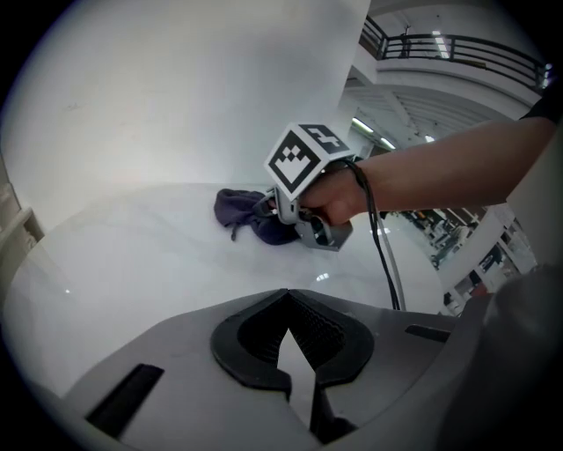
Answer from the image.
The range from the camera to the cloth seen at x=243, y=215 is 25.4 cm.
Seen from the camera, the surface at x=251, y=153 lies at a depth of 34.7 cm.
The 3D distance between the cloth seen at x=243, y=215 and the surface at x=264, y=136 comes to 24.0 cm.
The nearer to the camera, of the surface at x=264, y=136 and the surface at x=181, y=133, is the surface at x=181, y=133.
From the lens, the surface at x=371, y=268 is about 25.5 cm away.
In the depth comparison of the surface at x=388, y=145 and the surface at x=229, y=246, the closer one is the surface at x=229, y=246.
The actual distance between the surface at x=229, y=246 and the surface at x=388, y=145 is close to 590.2 cm.
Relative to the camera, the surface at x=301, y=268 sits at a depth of 21.5 cm.
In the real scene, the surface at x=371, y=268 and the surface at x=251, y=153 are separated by 42.3 cm, point to point.
